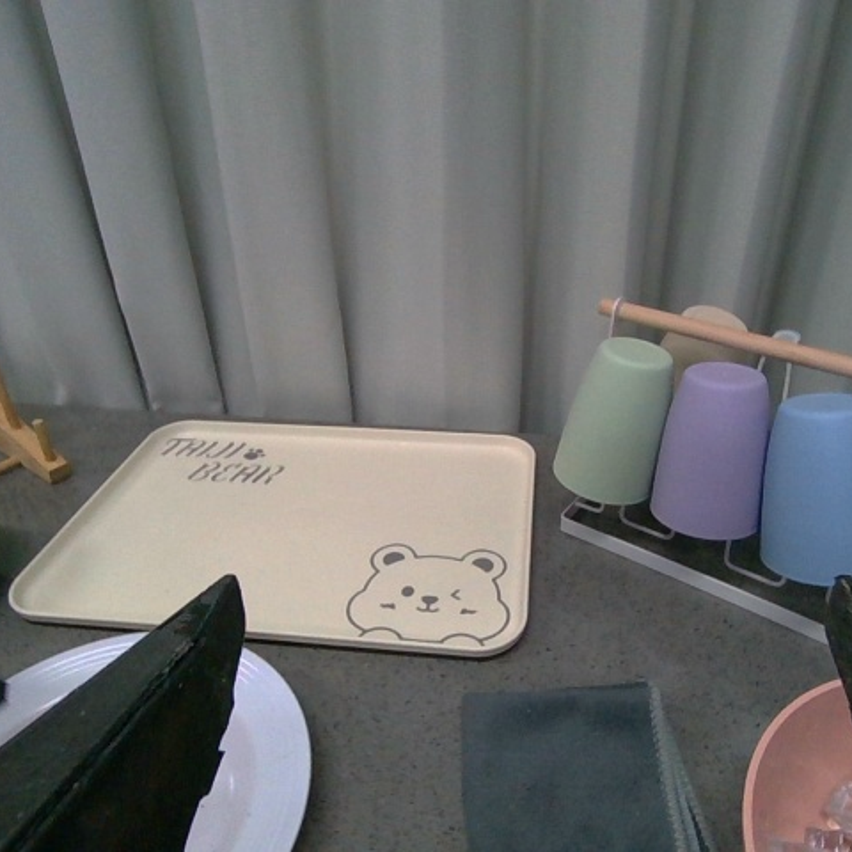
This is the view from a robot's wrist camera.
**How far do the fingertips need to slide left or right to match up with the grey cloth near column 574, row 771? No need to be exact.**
From here, 52 mm to the right.

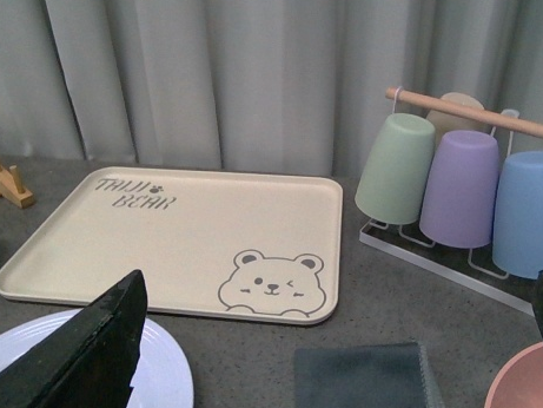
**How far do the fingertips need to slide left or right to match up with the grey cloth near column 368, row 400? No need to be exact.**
From here, 54 mm to the right.

